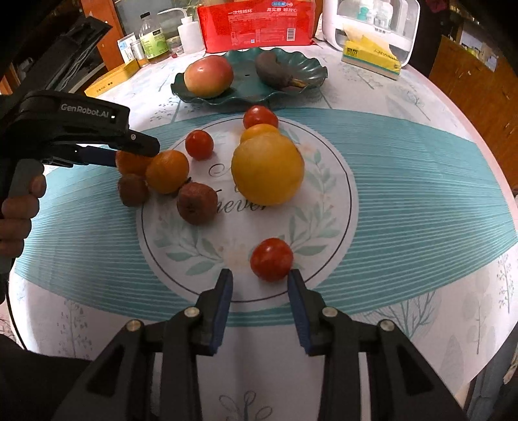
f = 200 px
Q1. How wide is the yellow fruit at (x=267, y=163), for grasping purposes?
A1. Maybe 4.9 cm.

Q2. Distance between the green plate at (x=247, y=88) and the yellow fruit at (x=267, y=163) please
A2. Around 19.0 cm, point to point.

